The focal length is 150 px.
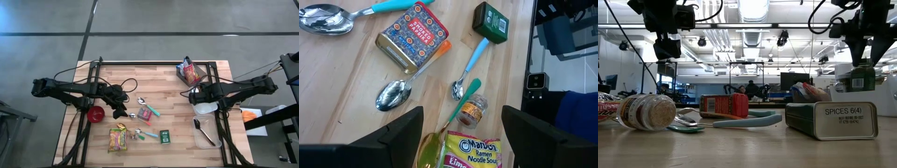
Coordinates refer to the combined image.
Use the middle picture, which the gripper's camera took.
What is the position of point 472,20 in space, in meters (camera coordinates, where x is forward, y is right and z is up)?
(0.327, 0.049, 0.140)

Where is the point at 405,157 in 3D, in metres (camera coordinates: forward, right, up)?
(0.075, -0.022, -0.036)

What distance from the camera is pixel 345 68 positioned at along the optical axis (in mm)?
192

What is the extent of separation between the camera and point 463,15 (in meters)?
0.314

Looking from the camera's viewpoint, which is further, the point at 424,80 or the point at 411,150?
the point at 424,80

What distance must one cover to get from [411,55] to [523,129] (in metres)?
0.157

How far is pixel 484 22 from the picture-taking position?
30.3 cm

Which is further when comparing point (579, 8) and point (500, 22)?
point (579, 8)

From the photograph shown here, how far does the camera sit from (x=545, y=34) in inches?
54.80

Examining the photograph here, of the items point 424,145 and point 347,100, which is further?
point 424,145

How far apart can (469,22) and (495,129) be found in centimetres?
23.7

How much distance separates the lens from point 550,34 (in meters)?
1.356

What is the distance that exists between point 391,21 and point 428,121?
0.549ft

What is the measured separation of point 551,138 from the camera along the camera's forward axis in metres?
0.061

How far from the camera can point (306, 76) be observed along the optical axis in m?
0.171

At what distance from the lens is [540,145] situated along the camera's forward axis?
0.221 feet

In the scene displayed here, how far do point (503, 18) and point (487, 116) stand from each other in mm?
220

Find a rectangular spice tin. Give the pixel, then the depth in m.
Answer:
(413, 34), 0.202 m
